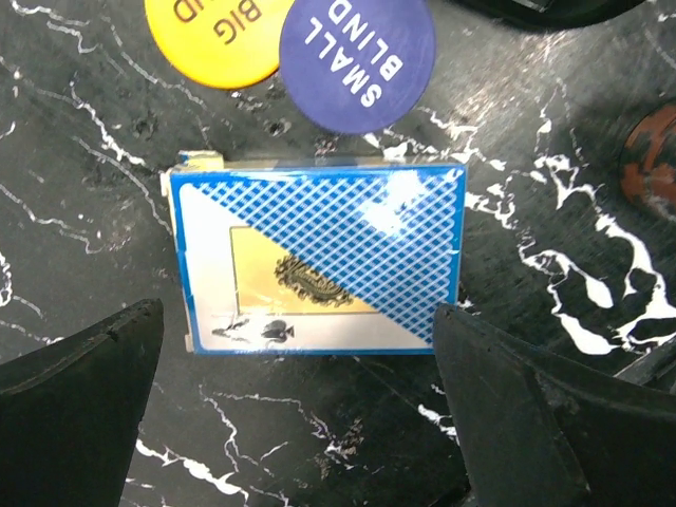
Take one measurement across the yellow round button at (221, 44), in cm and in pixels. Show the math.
Physical size: about 3.8 cm
Edge pixels: (157, 44), (278, 44)
Size in pixels = 278 - 157 = 121 px
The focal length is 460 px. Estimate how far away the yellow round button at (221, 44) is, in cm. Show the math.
Depth = focal length * physical size / size in pixels = 460 * 3.8 / 121 = 14.4 cm
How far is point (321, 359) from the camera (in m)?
0.184
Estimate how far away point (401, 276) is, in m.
0.143
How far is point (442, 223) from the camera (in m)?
0.136
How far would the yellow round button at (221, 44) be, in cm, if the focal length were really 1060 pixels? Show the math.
Depth = focal length * physical size / size in pixels = 1060 * 3.8 / 121 = 33.3 cm
